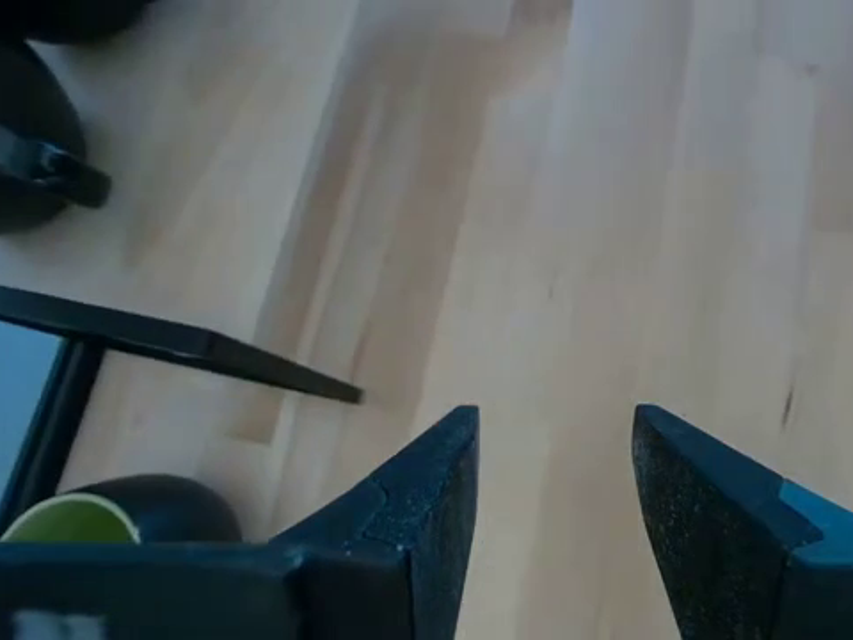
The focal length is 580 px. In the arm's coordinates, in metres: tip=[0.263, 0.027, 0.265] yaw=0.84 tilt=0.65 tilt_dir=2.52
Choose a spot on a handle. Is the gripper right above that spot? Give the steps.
Handle: at (11, 157)
Spot straight below the gripper: (553, 480)
Offset right in the picture: about -0.205 m
Offset up in the picture: about 0.113 m
Picture right, in the arm's axes = (cos(yaw), sin(yaw)) = (cos(0.84), sin(0.84)) = (0.667, 0.745)
Picture up, in the arm's axes = (-sin(yaw), cos(yaw)) = (-0.745, 0.667)
Move = offset right * picture right + offset up * picture up = -0.205 * (0.667, 0.745) + 0.113 * (-0.745, 0.667) = (-0.221, -0.077) m
Target = tip + move = (0.263, 0.027) + (-0.221, -0.077) = (0.042, -0.050) m
Distance to move = sqrt((-0.221)^2 + (-0.077)^2) = 0.234 m
Lined up (within 0.02 m)? 0.234 >= 0.02, so no
